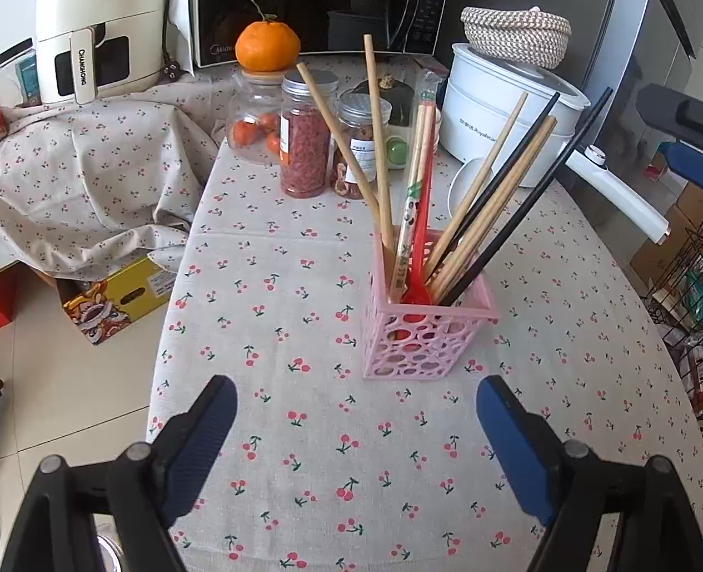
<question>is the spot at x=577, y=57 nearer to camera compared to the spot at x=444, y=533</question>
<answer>no</answer>
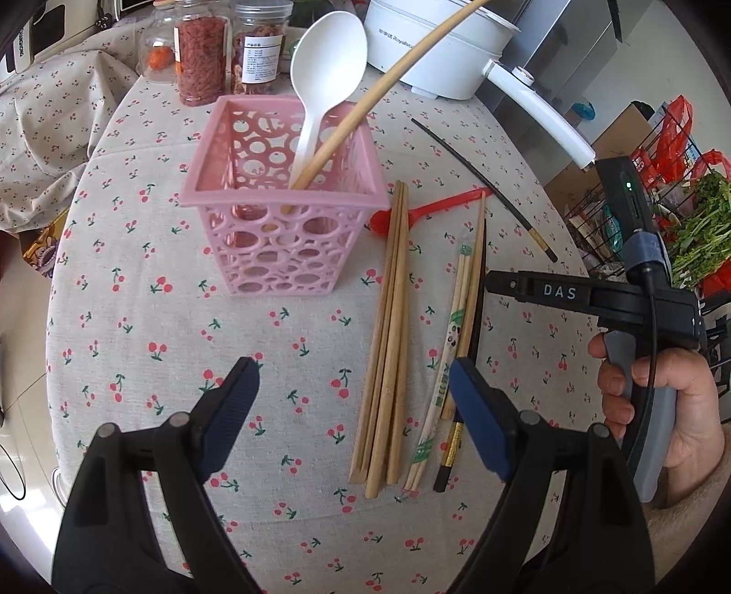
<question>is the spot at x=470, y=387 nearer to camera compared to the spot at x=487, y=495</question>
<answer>yes</answer>
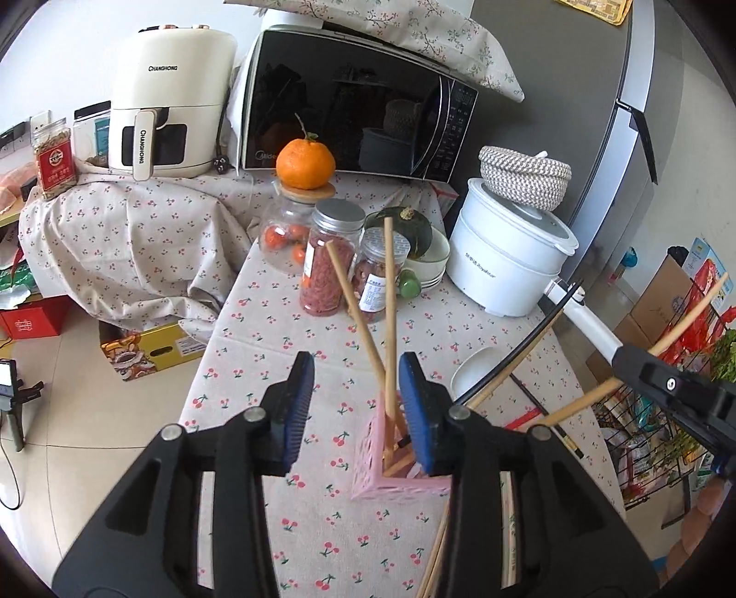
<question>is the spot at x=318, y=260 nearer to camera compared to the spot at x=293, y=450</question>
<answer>no</answer>
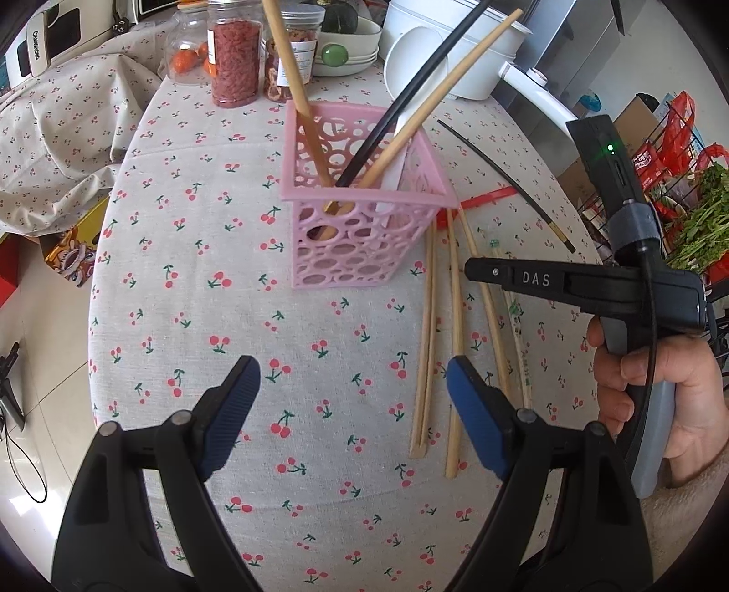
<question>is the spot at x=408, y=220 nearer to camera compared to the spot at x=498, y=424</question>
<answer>no</answer>
